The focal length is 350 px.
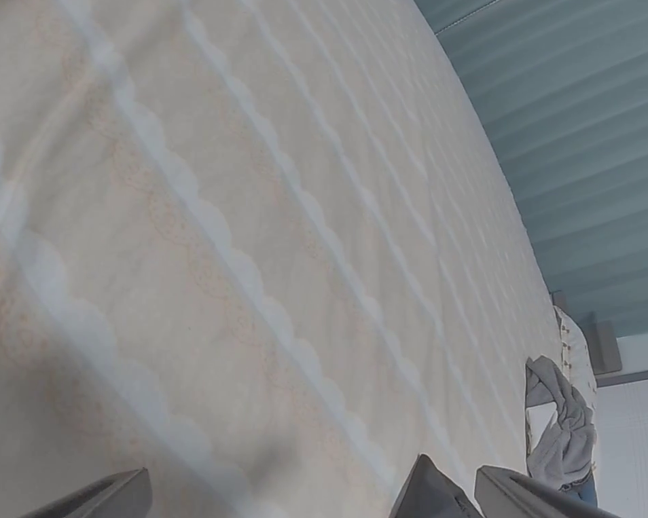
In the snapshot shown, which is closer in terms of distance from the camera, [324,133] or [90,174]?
[90,174]

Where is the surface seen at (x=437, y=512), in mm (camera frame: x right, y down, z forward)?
(80, 171, 196)

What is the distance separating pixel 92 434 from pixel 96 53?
0.167 metres

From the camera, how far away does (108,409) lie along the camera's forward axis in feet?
0.336

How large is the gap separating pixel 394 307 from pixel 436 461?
0.137 m

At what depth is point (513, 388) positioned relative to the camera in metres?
0.503

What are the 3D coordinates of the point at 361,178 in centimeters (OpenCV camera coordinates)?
(3.1, -6.8, 29.3)

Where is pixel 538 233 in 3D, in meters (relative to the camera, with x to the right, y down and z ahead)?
(0.972, -0.134, 1.463)

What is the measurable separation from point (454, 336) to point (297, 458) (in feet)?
0.802

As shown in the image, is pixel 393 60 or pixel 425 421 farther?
pixel 393 60

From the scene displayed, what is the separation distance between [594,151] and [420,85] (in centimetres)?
113.2

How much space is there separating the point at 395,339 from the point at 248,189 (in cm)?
15.4

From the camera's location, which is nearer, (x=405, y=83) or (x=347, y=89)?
(x=347, y=89)

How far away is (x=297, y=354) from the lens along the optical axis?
180mm

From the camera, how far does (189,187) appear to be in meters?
0.160

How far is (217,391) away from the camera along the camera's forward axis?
0.138 metres

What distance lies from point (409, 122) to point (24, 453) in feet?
1.574

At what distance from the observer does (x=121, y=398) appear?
0.107 meters

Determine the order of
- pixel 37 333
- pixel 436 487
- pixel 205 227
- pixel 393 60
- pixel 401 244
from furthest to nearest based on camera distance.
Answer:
pixel 393 60
pixel 401 244
pixel 436 487
pixel 205 227
pixel 37 333

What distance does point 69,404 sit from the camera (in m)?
0.093

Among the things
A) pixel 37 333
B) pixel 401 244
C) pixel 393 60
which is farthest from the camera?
pixel 393 60

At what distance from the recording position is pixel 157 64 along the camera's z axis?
0.165 meters

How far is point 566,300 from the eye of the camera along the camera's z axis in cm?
159.4
